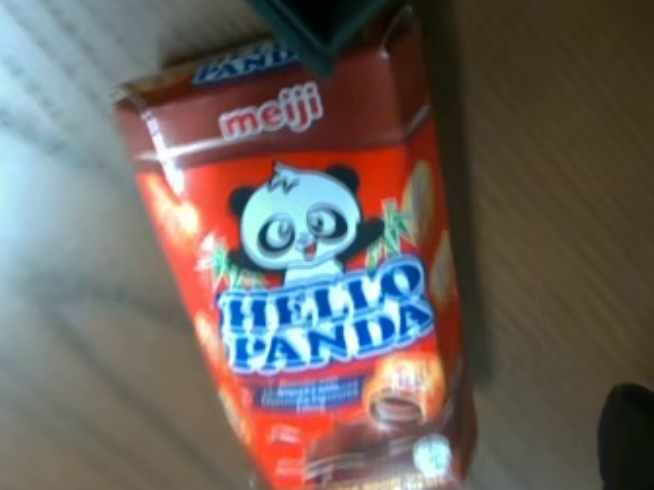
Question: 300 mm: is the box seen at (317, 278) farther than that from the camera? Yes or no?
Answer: no

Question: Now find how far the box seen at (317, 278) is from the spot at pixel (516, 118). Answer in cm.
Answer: 8.4 cm

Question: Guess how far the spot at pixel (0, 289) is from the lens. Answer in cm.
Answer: 20.2 cm

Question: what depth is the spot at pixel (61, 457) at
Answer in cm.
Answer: 23.6 cm

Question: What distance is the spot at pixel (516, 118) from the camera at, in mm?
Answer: 196 mm

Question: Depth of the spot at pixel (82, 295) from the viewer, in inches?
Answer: 8.1 in

